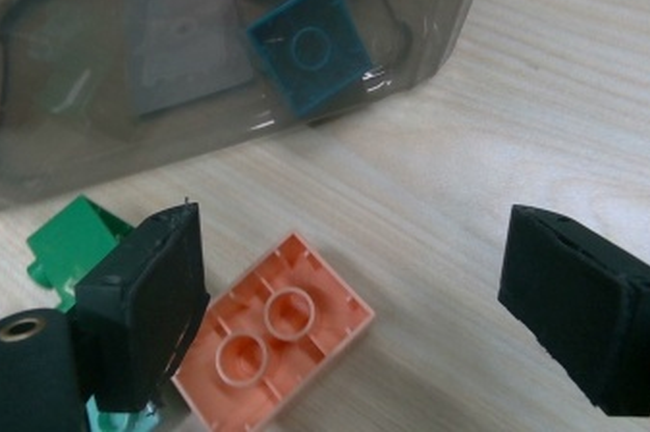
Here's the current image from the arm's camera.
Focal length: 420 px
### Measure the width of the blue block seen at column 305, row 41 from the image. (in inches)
That'd be about 1.2 inches.

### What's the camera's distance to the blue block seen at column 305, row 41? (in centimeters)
Close to 13.4 centimeters.

